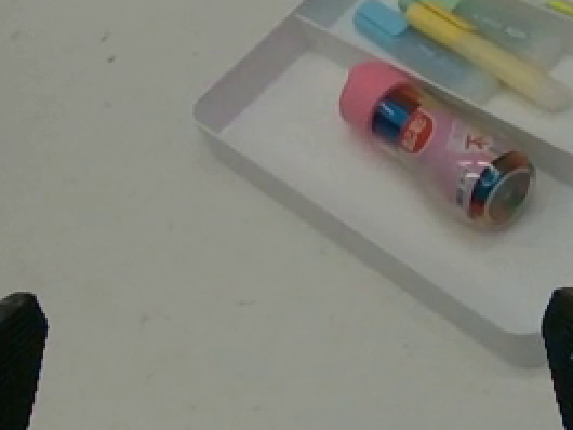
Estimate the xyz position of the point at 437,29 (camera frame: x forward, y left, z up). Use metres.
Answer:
(0.522, -0.094, 0.115)

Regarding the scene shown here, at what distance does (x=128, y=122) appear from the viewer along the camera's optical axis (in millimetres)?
593

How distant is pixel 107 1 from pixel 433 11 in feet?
0.926

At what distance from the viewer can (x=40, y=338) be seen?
0.152 meters

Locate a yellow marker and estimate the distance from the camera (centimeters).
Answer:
[485,50], 51.0 centimeters

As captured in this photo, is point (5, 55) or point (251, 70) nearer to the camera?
point (251, 70)

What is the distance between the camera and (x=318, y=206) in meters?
0.472

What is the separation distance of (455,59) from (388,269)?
0.491ft

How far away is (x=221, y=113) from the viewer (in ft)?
1.826

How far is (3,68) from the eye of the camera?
0.672 metres

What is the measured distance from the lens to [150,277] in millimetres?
515

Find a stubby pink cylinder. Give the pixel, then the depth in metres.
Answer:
(437,143), 0.452 metres

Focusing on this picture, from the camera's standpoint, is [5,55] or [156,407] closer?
[156,407]

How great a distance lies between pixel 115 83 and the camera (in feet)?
2.041

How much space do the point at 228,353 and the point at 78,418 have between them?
0.091m

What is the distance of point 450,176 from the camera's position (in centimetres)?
44.3

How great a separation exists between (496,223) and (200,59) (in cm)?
26.2

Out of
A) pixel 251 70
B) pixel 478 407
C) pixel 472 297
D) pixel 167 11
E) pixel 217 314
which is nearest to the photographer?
pixel 478 407

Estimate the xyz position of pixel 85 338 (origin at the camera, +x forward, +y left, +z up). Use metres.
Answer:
(0.504, 0.118, -0.072)
